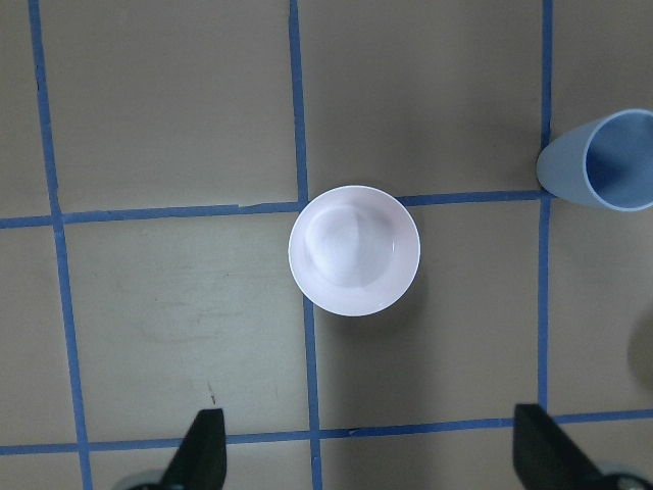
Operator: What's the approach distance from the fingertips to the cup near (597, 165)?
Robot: 30.9 cm
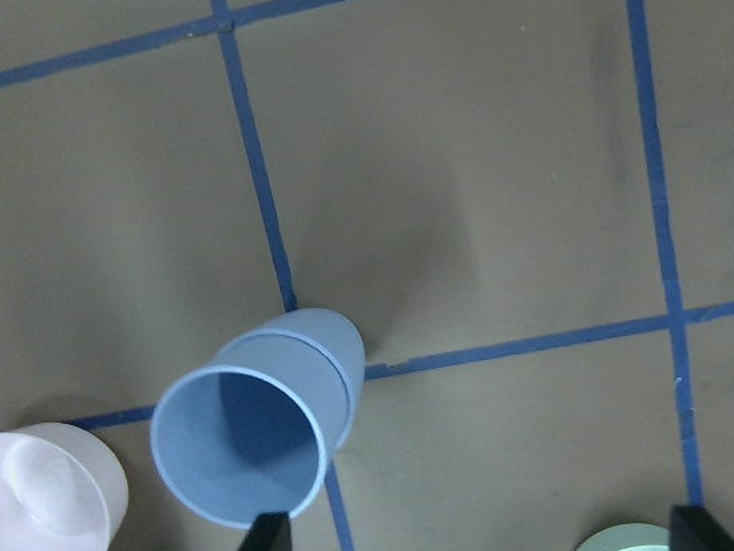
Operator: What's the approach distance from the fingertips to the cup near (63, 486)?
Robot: 28.1 cm
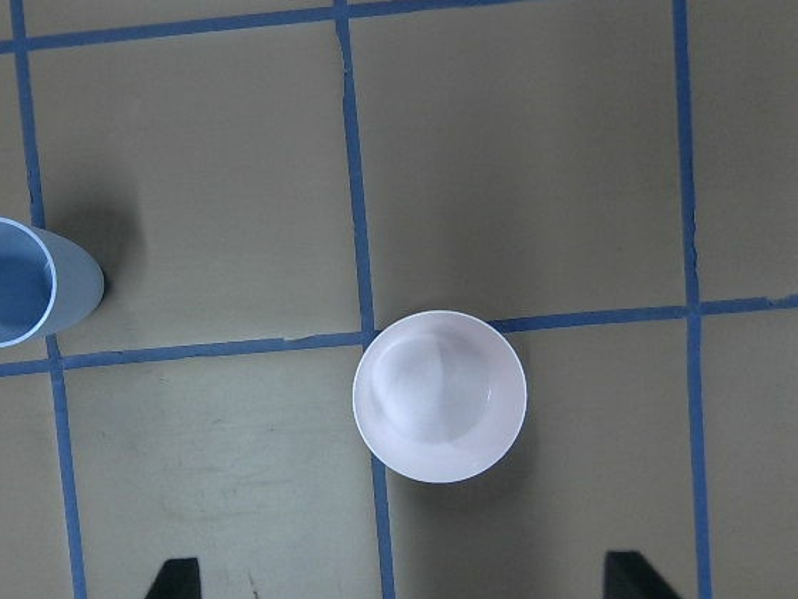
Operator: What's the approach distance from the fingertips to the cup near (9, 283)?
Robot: 31.7 cm
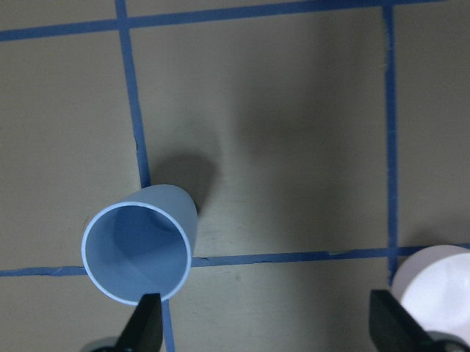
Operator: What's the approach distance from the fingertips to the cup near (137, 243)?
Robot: 14.9 cm
